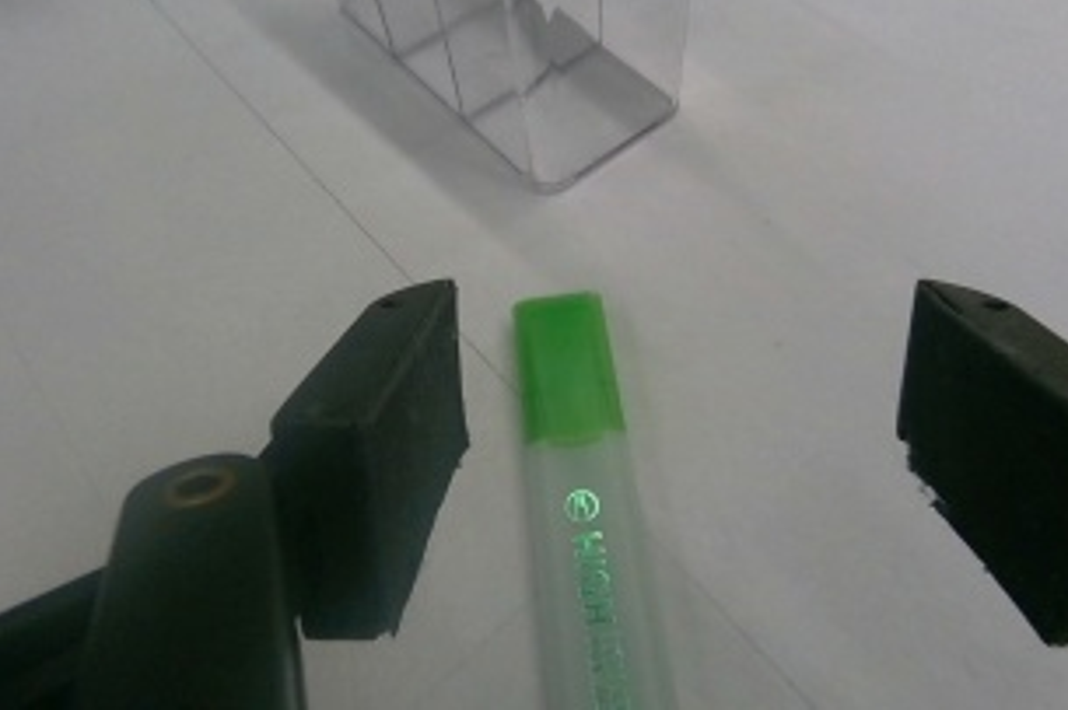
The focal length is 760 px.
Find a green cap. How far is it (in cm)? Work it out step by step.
Location: (572, 396)
Edges: (523, 374), (610, 365)
Span in pixels = sqrt((610 - 523)**2 + (374 - 365)**2) = 87 px
Real span ~ 2.1 cm
Distance = focal length * real span / span in pixels = 760 * 2.1 / 87 = 18.3 cm
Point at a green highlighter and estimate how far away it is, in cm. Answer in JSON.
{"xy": [607, 673], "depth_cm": 15.0}
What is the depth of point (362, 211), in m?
0.23
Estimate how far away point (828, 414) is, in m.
0.19
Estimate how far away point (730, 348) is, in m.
0.20
